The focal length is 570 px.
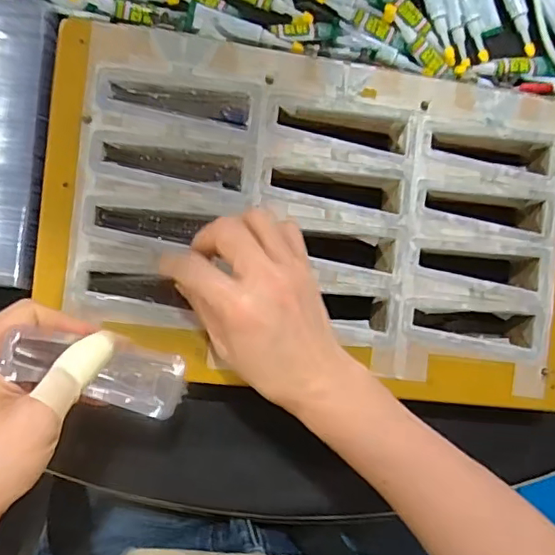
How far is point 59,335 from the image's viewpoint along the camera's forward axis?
0.916 ft

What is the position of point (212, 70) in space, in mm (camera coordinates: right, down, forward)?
(-44, -138, 384)

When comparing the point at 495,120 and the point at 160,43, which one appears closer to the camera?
the point at 160,43

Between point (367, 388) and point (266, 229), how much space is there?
0.111 meters

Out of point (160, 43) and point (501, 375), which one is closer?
point (160, 43)

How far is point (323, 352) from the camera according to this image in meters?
0.329

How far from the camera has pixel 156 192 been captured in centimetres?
37.1

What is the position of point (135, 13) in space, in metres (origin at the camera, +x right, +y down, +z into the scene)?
(-0.098, -0.180, 0.392)

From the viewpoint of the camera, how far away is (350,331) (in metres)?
0.395

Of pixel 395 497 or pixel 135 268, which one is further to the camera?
pixel 135 268

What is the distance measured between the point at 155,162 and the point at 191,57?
0.239 ft

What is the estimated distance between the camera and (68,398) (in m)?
0.263

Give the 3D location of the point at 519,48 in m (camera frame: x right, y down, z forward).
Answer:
(0.190, -0.180, 0.474)

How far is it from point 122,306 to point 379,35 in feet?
0.924

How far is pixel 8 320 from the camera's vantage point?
26.4 cm

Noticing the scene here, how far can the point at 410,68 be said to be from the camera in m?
0.450

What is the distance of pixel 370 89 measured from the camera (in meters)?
0.409

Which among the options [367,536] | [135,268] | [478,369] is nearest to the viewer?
[135,268]

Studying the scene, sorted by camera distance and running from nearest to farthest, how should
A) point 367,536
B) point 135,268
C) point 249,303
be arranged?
point 249,303
point 135,268
point 367,536

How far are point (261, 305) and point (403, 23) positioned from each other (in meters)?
0.270

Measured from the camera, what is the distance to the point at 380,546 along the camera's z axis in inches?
19.51

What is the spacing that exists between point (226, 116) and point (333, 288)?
13.9 centimetres

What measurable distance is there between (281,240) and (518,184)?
0.205m
